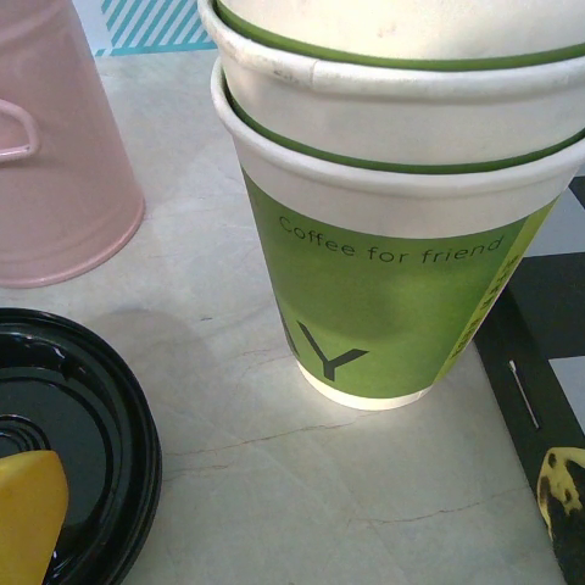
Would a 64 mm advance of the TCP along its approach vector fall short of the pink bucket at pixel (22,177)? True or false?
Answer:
true
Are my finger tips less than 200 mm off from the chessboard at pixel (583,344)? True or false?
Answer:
true
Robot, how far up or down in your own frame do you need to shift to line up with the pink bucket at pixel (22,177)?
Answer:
33 mm up
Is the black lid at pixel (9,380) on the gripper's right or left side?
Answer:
left
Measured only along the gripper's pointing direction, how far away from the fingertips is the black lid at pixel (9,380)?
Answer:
52 mm
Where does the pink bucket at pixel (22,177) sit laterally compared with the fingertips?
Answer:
103 mm left
